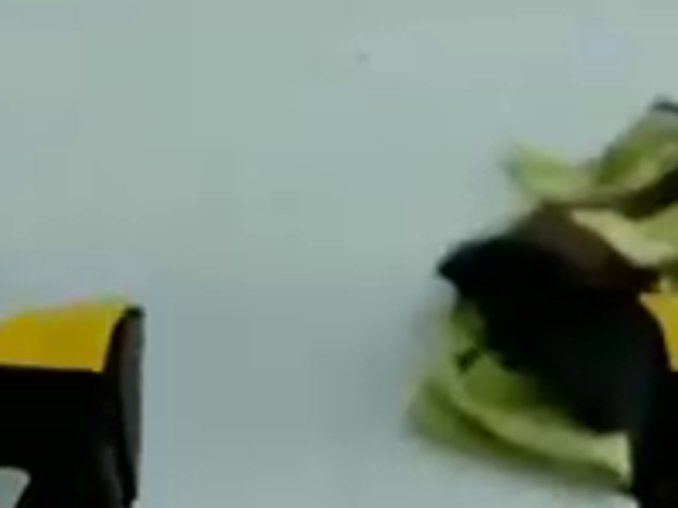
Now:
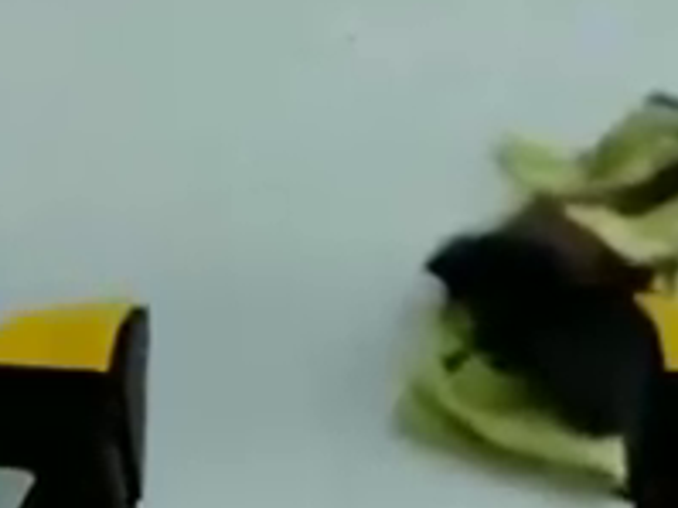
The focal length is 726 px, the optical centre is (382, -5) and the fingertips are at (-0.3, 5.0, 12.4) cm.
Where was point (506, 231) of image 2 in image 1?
[514, 235]
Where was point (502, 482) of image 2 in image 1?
[511, 479]
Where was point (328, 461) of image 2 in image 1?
[337, 462]
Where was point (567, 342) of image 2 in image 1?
[575, 342]
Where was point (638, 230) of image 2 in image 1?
[644, 233]
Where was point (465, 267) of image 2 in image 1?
[474, 270]
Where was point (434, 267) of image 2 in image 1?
[444, 271]
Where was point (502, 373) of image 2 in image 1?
[513, 372]
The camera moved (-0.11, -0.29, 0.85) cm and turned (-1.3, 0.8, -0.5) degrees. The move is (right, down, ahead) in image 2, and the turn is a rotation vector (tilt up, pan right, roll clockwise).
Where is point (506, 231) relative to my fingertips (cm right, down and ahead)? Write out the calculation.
Same point in image 1: (514, 235)
Lens distortion: too large to triangulate
Estimated depth ≈ 31.3 cm
Right of the camera ≈ 5.6 cm
Down from the camera ≈ 10.7 cm
Offset = (right, down, depth) − fingertips = (5.6, 10.7, 31.3) − (-0.3, 5.0, 12.4) = (5.9, 5.7, 18.9) cm
Between the fingers? no
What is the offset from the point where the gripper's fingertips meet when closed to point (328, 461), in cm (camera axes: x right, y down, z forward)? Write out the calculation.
Same point in image 1: (337, 462)
Lens distortion: large, but it has little effect on this depth
With the camera's turn undone = (337, 462) rotated by (1.3, -0.8, 0.5) degrees = (324, 439)
Disparity in y = 439 − 461 = -22 px
Pixels from centre = 439 − (-5) = 444 px
Depth = (focal length × move down − pixels from centre × move ahead) / disparity = (726 × (-0.29) − 444 × 0.85) / (-22) = (-210.54 − 377.4) / (-22) = -587.94 / (-22) = 26.7 cm
Right of the camera ≈ -2.3 cm
Down from the camera ≈ 20.2 cm
Offset = (right, down, depth) − fingertips = (-2.3, 20.2, 26.7) − (-0.3, 5.0, 12.4) = (-2.0, 15.2, 14.3) cm
Between the fingers? no
